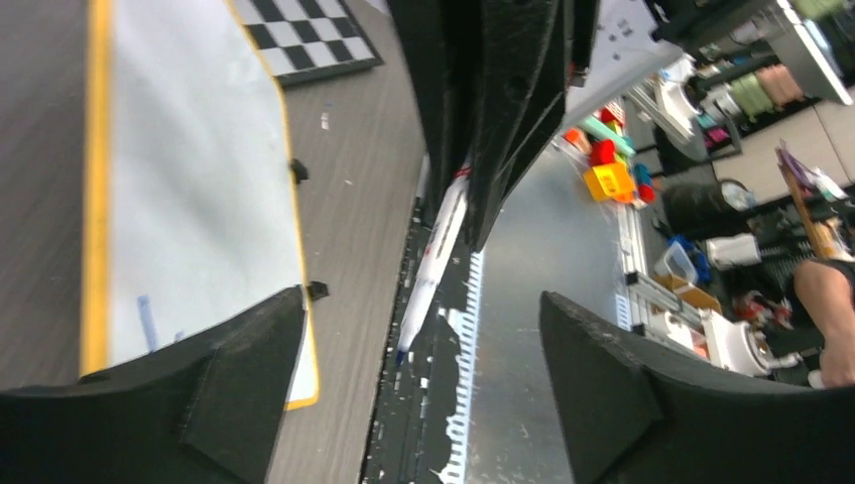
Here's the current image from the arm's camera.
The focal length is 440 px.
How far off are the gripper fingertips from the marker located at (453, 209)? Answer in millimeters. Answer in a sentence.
The marker located at (453, 209) is located 48 mm from the end effector's fingertips.

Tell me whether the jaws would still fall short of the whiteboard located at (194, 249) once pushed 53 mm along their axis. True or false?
true

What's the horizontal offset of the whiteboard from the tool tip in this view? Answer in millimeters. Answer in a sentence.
For the fingers to line up with the whiteboard, the hand should shift 125 mm to the left.

